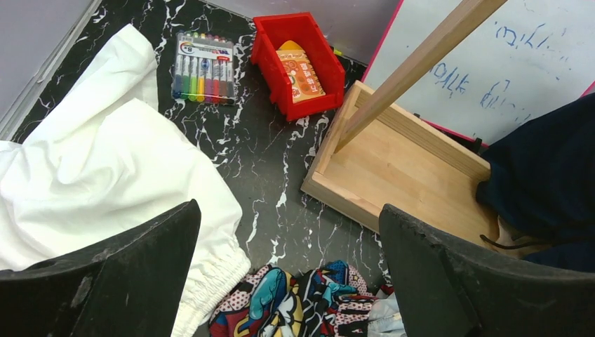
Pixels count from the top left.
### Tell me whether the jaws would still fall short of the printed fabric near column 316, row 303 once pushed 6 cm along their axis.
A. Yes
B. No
B

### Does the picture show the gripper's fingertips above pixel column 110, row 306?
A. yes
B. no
A

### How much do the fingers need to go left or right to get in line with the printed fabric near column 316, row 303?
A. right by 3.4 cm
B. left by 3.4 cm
A

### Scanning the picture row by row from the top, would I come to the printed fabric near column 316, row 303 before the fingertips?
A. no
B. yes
A

